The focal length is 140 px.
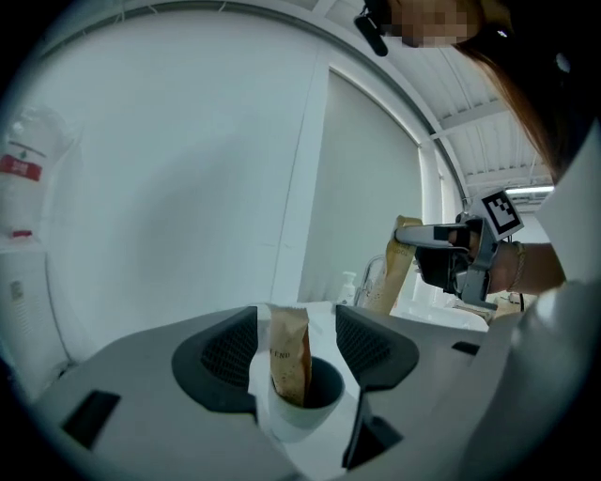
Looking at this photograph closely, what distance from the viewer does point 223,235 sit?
40.6 centimetres

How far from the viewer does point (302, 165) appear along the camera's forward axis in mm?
517

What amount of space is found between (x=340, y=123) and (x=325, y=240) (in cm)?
90.9

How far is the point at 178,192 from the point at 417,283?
227.4 cm

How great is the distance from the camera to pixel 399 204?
1209mm

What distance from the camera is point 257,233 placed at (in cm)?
44.8

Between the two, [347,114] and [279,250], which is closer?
[279,250]

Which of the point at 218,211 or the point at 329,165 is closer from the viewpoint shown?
the point at 218,211

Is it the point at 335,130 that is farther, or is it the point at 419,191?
the point at 419,191

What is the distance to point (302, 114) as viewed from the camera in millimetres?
518

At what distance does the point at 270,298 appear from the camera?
0.467 meters

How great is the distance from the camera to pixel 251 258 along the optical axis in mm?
439

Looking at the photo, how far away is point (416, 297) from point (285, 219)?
1977mm

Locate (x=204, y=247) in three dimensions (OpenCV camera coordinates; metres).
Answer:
(-0.289, 0.023, 0.383)

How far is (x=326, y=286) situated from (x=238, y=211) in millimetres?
686

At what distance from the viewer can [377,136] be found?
1079 mm

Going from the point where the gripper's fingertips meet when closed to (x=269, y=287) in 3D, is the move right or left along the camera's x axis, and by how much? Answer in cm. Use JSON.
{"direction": "left", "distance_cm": 11.3}

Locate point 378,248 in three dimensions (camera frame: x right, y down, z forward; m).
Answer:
(0.646, 0.071, 1.074)

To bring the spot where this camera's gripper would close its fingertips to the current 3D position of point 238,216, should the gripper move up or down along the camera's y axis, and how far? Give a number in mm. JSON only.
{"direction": "up", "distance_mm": 127}

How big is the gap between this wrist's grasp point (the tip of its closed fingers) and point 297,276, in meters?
0.405

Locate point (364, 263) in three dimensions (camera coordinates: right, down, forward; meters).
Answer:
(0.490, 0.179, 1.010)

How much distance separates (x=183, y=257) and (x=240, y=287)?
7.87 inches

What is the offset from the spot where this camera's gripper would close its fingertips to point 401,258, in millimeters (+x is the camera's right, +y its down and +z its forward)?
(147, -24, 79)

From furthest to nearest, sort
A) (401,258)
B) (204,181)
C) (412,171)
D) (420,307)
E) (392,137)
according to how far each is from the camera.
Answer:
(412,171)
(392,137)
(420,307)
(204,181)
(401,258)

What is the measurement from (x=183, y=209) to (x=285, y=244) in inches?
13.67

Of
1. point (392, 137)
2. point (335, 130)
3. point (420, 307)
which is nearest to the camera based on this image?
point (420, 307)

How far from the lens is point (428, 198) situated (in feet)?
4.763
